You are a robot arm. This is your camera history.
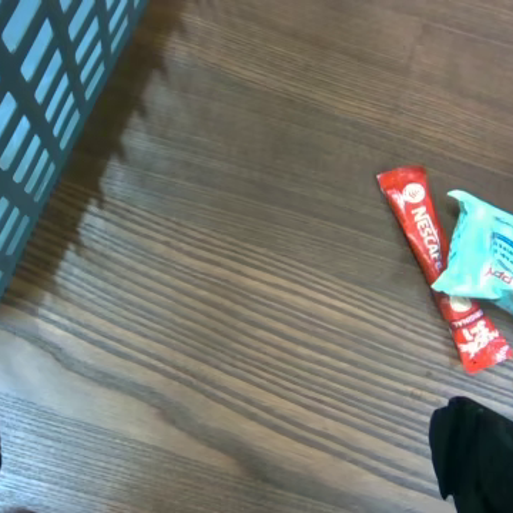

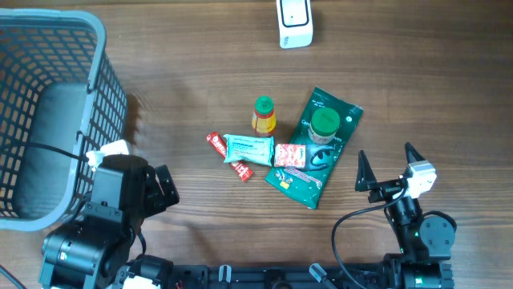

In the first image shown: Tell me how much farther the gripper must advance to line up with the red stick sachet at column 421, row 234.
0.234 metres.

